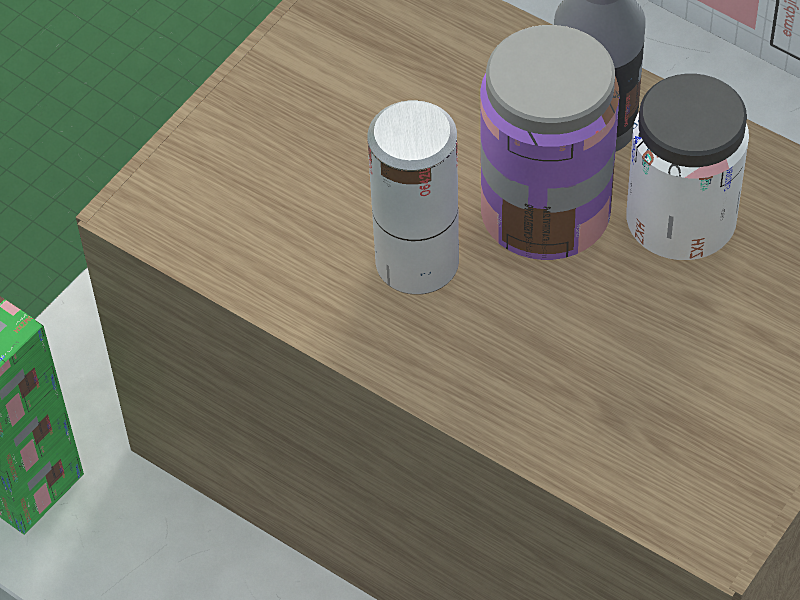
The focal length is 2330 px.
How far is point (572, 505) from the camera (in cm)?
137.8
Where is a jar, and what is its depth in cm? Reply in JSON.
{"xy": [548, 141], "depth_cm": 138.2}
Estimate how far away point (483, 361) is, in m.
1.439
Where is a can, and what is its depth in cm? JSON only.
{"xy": [414, 196], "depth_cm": 138.2}
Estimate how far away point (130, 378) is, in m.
1.640
